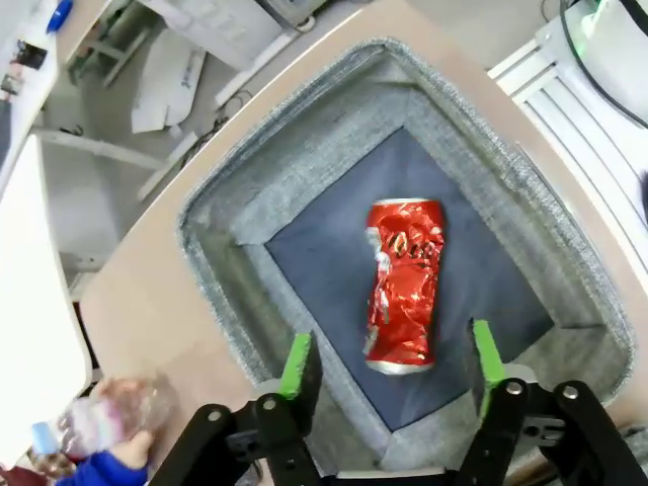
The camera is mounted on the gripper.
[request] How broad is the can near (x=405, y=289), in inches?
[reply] 2 inches
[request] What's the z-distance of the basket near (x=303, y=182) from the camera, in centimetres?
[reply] 31 centimetres
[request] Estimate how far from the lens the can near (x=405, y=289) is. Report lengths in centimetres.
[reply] 25 centimetres
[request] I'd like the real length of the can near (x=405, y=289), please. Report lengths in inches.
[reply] 5 inches
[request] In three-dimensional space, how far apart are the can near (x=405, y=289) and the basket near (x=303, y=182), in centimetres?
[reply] 13 centimetres
